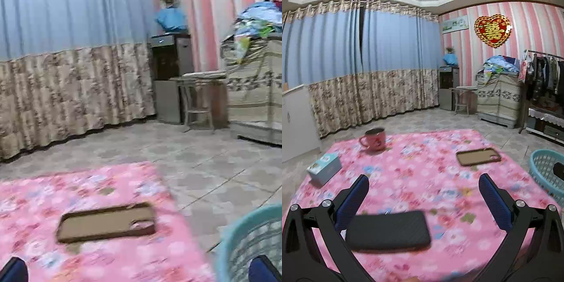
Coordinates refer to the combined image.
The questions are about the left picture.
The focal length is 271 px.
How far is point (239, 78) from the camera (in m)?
1.990
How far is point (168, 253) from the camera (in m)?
0.324
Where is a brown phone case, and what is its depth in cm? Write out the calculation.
Location: (107, 223)
Edge pixels: (57, 227), (154, 217)
Size in pixels = sqrt((154 - 57)^2 + (227 - 217)^2) = 98 px
Actual size ≈ 15.0 cm
Depth = focal length * actual size / size in pixels = 271 * 15.0 / 98 = 41.5 cm
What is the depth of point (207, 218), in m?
1.203
